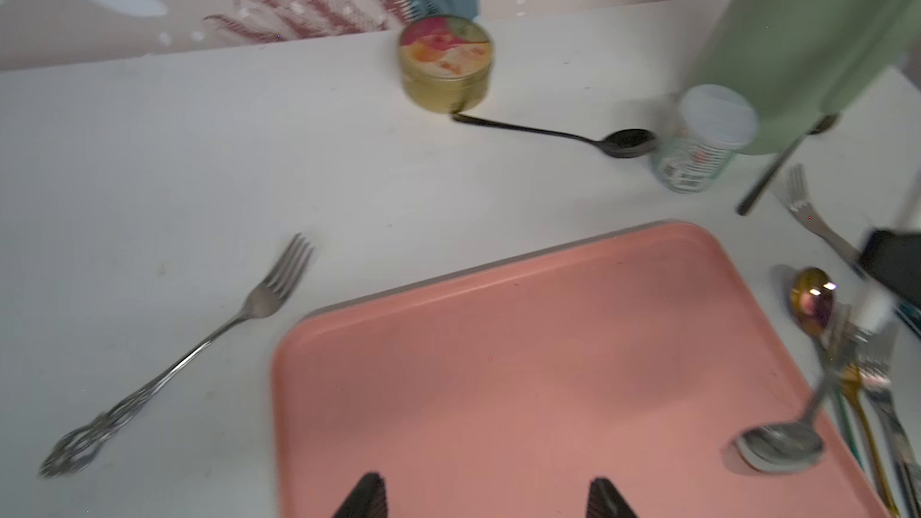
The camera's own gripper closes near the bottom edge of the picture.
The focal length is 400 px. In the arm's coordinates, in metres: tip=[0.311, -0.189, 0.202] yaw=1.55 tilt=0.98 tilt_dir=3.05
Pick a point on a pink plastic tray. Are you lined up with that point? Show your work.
Pink plastic tray: pixel (503, 383)
Going straight down, the gripper lands at: (460, 500)
Offset right in the picture ≈ 0.030 m
Offset up in the picture ≈ 0.071 m
Picture right, in the arm's axes = (cos(yaw), sin(yaw)) = (cos(1.55), sin(1.55)) = (0.021, 1.000)
Picture up, in the arm's axes = (-sin(yaw), cos(yaw)) = (-1.000, 0.021)
Move = offset right * picture right + offset up * picture up = 0.030 * (0.021, 1.000) + 0.071 * (-1.000, 0.021) = (-0.070, 0.031) m
New position = tip + move = (0.311, -0.189) + (-0.070, 0.031) = (0.241, -0.158) m
Length of the move = sqrt((-0.070)^2 + 0.031^2) = 0.077 m
Lined up (within 0.02 m)? 0.077 >= 0.02, so no
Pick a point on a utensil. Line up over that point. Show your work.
Utensil: pixel (75, 450)
Going straight down, the gripper lands at: (460, 500)
Offset right in the picture ≈ -0.247 m
Offset up in the picture ≈ 0.026 m
Picture right, in the arm's axes = (cos(yaw), sin(yaw)) = (cos(1.55), sin(1.55)) = (0.021, 1.000)
Picture up, in the arm's axes = (-sin(yaw), cos(yaw)) = (-1.000, 0.021)
Move = offset right * picture right + offset up * picture up = -0.247 * (0.021, 1.000) + 0.026 * (-1.000, 0.021) = (-0.031, -0.246) m
New position = tip + move = (0.311, -0.189) + (-0.031, -0.246) = (0.280, -0.435) m
Length of the move = sqrt((-0.031)^2 + (-0.246)^2) = 0.248 m
Lined up already (within 0.02 m)? 0.248 >= 0.02, so no
